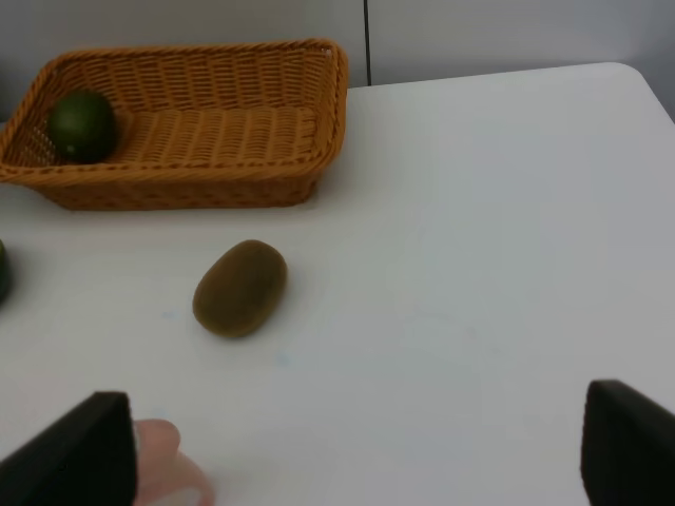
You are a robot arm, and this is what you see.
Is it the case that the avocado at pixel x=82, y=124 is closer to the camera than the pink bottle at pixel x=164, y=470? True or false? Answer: false
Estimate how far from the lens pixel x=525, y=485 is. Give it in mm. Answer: Approximately 380 mm.
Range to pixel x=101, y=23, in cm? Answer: I'd say 65.0 cm.
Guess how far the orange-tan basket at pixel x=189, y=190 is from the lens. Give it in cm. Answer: It's 53.8 cm away.
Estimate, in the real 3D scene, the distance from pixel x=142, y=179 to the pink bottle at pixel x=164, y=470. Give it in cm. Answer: Roughly 25.0 cm in a straight line.
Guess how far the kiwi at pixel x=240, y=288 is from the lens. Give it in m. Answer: It's about 0.456 m away.
